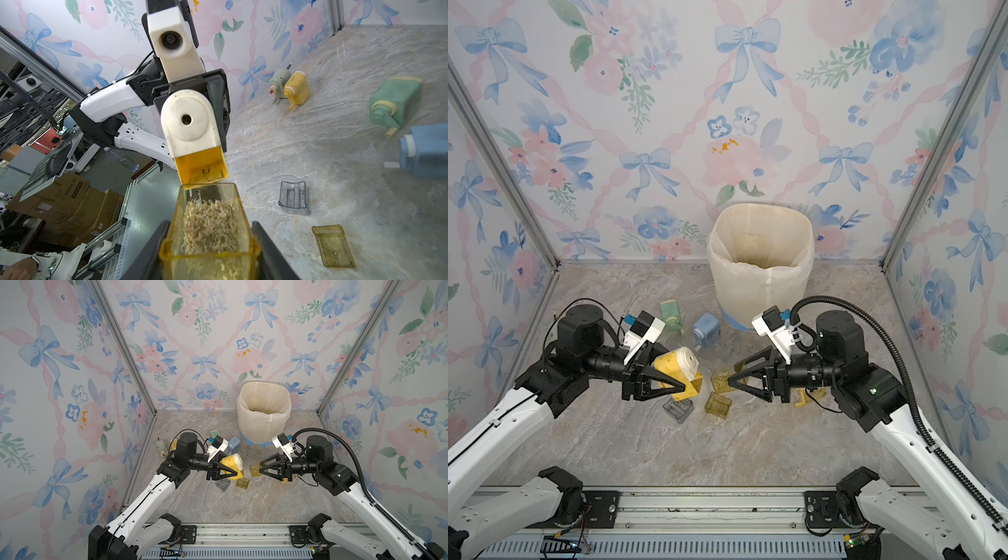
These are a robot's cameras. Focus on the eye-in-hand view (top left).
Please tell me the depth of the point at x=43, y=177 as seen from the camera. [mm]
472 millimeters.
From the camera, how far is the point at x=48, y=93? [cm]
59.2 centimeters.
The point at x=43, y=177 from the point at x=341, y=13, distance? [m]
1.202 meters.
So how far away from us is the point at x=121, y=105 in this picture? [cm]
35.8 centimeters.
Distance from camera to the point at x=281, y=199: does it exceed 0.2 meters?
Yes.
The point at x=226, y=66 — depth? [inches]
27.1 inches.
